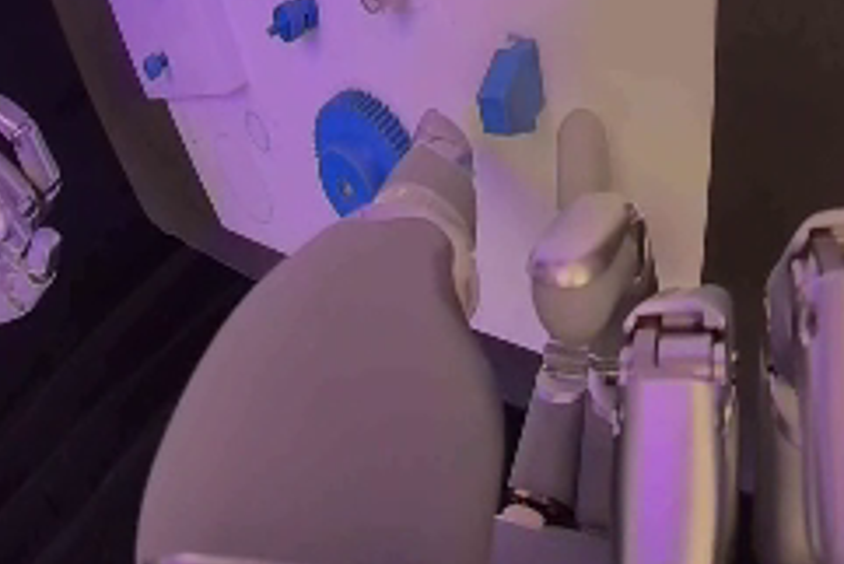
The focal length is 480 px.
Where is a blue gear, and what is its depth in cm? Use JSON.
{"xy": [358, 138], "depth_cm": 20.4}
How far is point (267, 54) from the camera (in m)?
0.228
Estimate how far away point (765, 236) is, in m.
0.146
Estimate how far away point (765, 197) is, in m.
0.139
